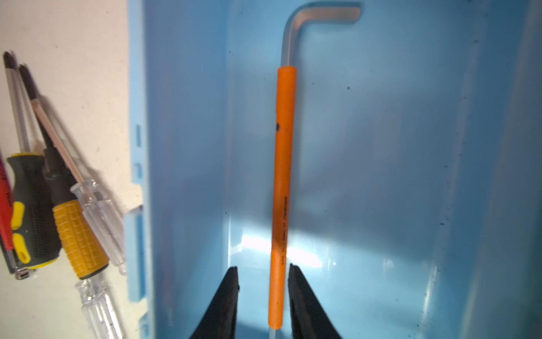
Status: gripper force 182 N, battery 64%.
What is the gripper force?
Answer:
The gripper force is 182 N.
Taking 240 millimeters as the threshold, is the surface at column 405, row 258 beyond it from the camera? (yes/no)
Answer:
no
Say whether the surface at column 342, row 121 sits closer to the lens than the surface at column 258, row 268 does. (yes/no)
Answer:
yes
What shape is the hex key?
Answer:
L-shaped, with a short bent end
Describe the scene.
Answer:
A blue plastic box sits on a pale surface, with an orange-sleeved hex key lying inside it. Several screwdrivers with different handles lie outside the box on the left. Dark gripper fingers reach in from the bottom edge.
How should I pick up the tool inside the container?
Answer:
Grip it across the middle of its straight sleeve and lift it straight up, keeping clear of the container's walls.
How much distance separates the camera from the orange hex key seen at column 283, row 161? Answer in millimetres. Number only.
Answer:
116
